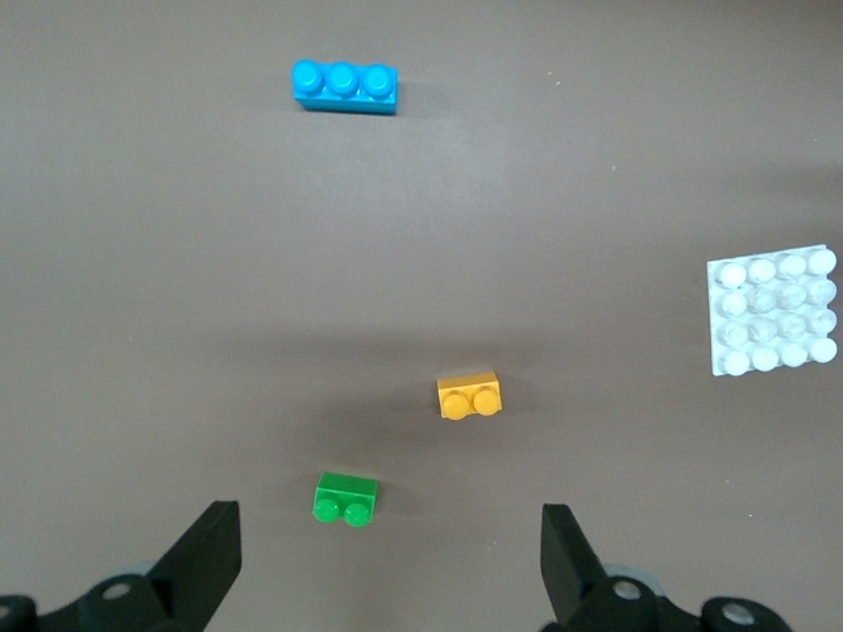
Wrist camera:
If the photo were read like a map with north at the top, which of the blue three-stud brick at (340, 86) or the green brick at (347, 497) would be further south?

The green brick.

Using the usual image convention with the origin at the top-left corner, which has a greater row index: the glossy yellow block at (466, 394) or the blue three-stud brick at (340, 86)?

The glossy yellow block.

